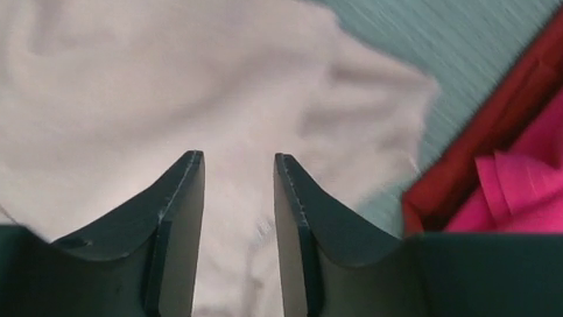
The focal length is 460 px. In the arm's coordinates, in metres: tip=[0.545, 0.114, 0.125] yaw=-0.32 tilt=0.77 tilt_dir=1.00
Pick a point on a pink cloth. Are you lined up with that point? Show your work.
Pink cloth: pixel (553, 184)
Spot straight below the gripper: (195, 113)
Error right in the image: about 0.180 m
Error up in the image: about -0.033 m
Image right, in the arm's axes = (cos(yaw), sin(yaw)) = (cos(-0.32), sin(-0.32)) = (0.949, -0.315)
Image up, in the arm's axes = (-sin(yaw), cos(yaw)) = (0.315, 0.949)
Move = error right * image right + error up * image up = 0.180 * (0.949, -0.315) + (-0.033) * (0.315, 0.949) = (0.160, -0.088) m
Target = tip + move = (0.545, 0.114) + (0.160, -0.088) = (0.705, 0.026) m
Distance to move = sqrt(0.160^2 + (-0.088)^2) = 0.183 m
Lined up (within 0.02 m)? 0.183 >= 0.02, so no
